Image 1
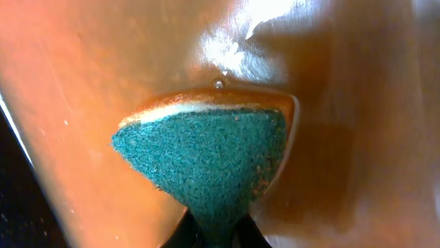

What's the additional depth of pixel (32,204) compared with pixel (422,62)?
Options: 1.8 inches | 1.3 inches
1.8 inches

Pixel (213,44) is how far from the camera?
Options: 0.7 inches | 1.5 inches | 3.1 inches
3.1 inches

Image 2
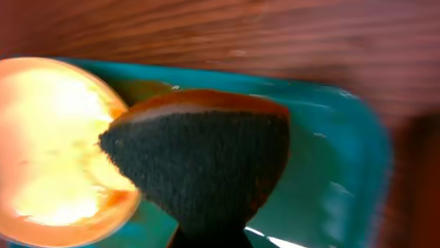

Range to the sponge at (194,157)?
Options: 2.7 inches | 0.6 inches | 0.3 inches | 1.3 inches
2.7 inches

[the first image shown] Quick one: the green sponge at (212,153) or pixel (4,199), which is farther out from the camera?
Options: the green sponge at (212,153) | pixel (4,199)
pixel (4,199)

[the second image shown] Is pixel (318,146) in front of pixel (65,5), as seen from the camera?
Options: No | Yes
Yes

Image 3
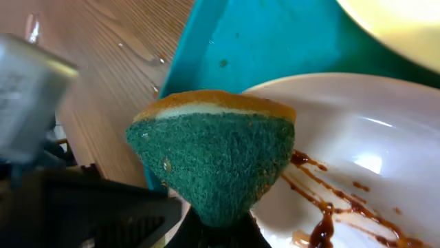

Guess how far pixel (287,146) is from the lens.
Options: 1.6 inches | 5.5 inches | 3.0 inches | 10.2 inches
3.0 inches

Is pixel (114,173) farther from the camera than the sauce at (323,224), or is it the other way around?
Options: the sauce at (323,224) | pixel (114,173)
pixel (114,173)

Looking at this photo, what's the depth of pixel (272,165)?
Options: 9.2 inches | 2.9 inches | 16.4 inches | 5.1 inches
2.9 inches

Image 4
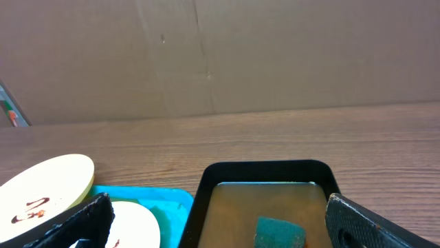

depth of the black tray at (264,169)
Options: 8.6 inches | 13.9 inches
13.9 inches

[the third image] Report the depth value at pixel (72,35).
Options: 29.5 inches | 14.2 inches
14.2 inches

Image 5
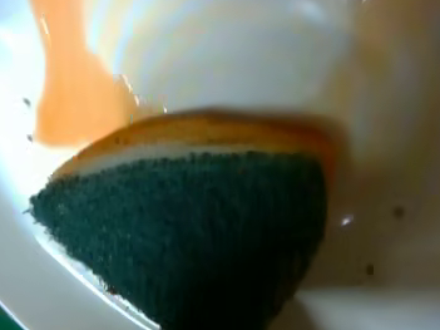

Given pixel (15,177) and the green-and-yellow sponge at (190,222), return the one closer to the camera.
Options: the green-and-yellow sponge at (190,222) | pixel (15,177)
the green-and-yellow sponge at (190,222)

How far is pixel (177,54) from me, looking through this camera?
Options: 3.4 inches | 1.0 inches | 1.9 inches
3.4 inches

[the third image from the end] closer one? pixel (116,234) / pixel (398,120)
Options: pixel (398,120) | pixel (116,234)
pixel (398,120)

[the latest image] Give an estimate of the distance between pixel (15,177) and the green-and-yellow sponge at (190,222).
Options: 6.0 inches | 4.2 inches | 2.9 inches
2.9 inches

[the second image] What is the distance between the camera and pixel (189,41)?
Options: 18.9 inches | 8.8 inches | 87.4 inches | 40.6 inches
8.8 inches

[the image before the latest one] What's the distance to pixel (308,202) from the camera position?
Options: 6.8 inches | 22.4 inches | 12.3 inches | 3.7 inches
12.3 inches

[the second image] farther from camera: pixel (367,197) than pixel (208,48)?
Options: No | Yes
No

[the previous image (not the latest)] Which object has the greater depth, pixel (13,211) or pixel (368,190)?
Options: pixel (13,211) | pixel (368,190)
pixel (13,211)

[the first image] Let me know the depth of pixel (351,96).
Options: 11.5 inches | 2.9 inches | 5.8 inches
2.9 inches

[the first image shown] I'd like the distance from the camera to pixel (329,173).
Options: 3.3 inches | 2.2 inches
3.3 inches

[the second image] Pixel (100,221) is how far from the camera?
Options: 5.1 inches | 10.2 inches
10.2 inches

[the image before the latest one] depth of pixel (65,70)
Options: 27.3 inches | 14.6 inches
27.3 inches

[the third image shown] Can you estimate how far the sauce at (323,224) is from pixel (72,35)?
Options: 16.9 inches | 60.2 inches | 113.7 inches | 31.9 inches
16.9 inches

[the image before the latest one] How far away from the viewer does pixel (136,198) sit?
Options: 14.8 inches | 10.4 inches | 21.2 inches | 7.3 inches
14.8 inches

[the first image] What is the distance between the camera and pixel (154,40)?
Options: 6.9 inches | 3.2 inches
3.2 inches

